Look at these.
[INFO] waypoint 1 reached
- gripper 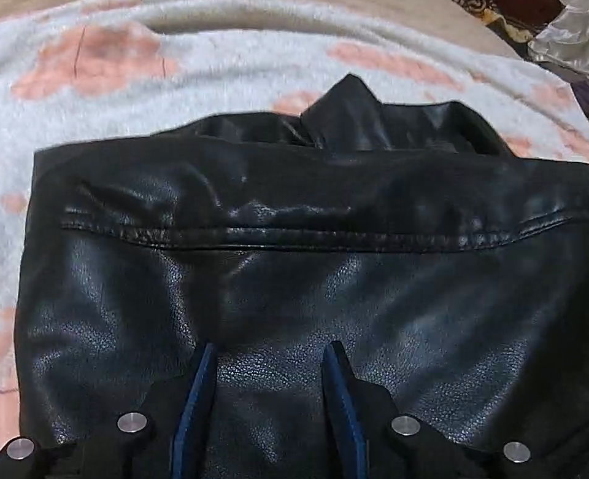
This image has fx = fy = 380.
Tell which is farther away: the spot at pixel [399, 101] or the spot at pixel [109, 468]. the spot at pixel [399, 101]
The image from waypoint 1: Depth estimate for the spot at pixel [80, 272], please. approx. 4.5 inches
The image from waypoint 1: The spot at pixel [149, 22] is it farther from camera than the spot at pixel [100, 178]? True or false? true
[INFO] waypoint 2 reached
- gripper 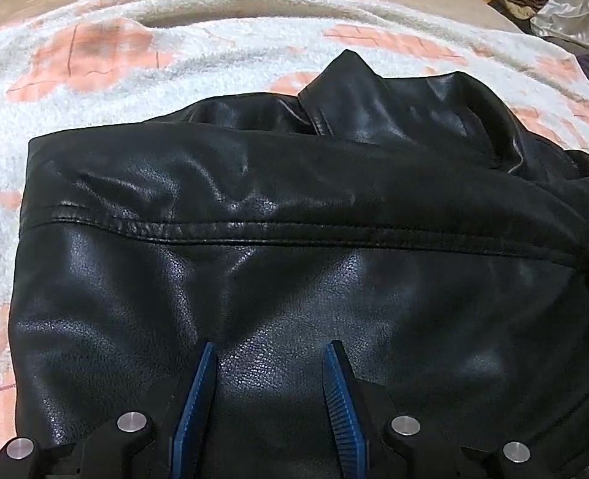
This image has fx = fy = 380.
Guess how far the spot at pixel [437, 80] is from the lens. approx. 11.8 inches
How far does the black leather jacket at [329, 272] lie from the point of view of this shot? approx. 5.3 inches
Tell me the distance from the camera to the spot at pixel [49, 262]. approx. 4.5 inches
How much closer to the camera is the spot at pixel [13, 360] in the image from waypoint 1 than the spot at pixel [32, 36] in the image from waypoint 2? 4.9 inches
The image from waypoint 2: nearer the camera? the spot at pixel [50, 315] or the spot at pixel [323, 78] the spot at pixel [50, 315]
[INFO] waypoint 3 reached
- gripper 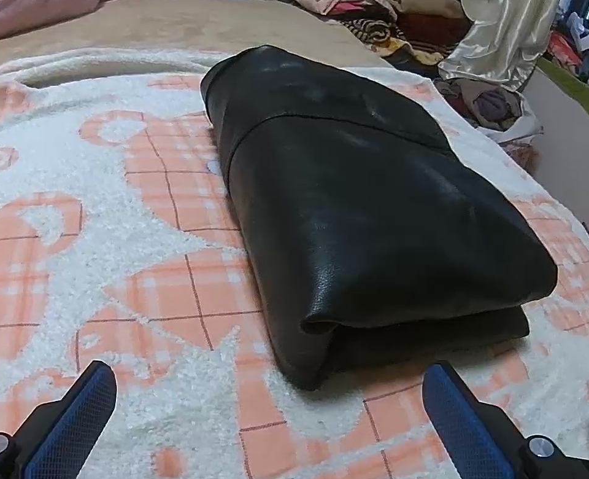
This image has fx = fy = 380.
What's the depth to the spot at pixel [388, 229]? approx. 7.6 inches
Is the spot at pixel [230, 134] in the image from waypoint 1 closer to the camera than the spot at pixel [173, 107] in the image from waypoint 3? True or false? true
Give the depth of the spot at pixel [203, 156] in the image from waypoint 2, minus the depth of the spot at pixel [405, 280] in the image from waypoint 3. -1.4 inches
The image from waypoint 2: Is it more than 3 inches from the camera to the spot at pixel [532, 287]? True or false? true
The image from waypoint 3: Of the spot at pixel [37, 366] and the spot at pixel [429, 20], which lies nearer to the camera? the spot at pixel [37, 366]
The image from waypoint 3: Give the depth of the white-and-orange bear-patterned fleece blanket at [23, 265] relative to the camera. approx. 8.3 inches
